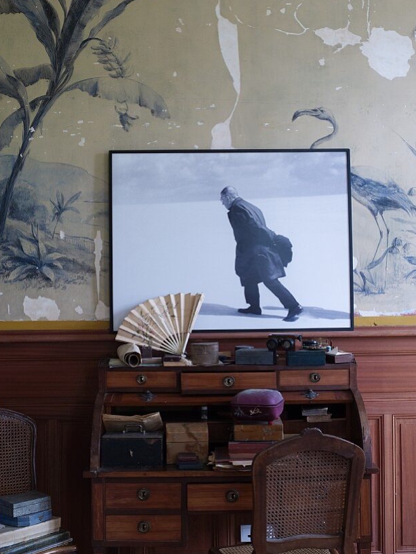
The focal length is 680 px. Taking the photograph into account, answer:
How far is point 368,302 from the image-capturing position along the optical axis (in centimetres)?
374

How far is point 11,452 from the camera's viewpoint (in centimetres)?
345

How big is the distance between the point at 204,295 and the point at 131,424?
82cm

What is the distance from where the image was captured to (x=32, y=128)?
3.71 meters

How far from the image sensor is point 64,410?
3.71m

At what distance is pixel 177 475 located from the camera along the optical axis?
3.12m

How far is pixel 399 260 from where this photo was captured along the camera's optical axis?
12.3 ft

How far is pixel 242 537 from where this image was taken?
11.9 ft

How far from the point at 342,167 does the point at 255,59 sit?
77cm

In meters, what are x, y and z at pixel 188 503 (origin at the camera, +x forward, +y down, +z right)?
(3.12, 1.03, -0.09)

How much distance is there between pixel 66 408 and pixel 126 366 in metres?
0.59

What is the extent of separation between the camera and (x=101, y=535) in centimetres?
312

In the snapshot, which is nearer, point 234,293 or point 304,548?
point 304,548

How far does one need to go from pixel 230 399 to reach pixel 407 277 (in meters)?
1.24

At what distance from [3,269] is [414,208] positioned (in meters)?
2.28

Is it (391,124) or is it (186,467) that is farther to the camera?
(391,124)

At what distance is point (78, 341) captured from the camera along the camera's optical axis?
368 cm

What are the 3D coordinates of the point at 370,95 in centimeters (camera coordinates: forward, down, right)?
(377, -101, 90)

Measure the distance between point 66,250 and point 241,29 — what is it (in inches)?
61.2

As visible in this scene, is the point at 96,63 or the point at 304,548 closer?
the point at 304,548

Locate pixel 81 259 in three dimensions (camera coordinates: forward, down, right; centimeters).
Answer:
(370, -9, -69)
